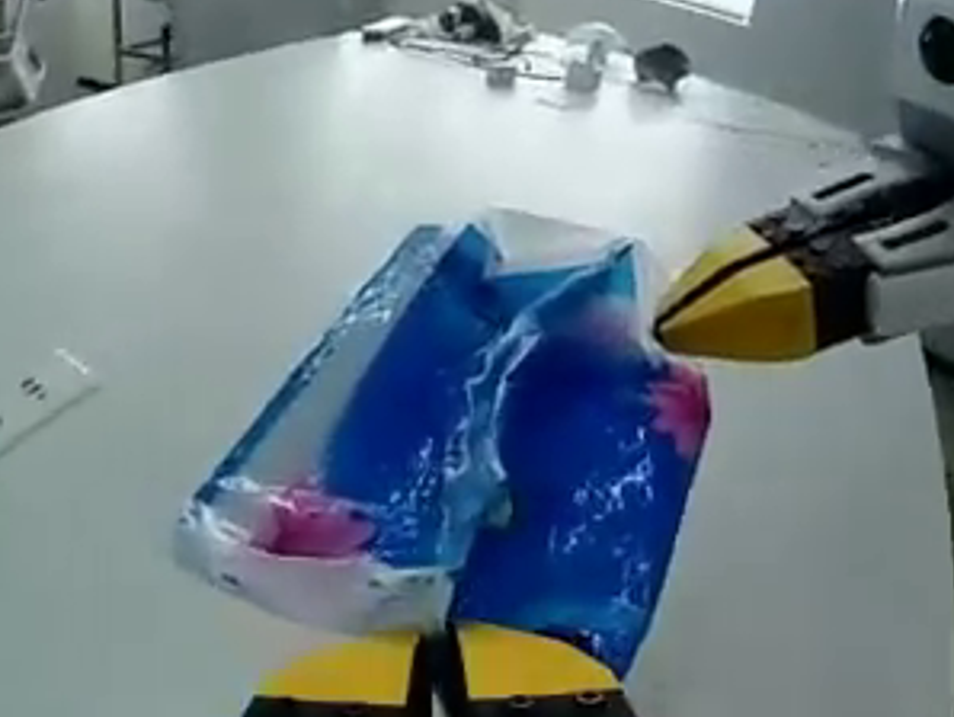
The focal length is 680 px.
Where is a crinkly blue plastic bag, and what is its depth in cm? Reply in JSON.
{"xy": [478, 449], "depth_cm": 14.4}
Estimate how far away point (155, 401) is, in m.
0.403
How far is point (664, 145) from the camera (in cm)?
98.3
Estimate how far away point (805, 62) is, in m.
1.744
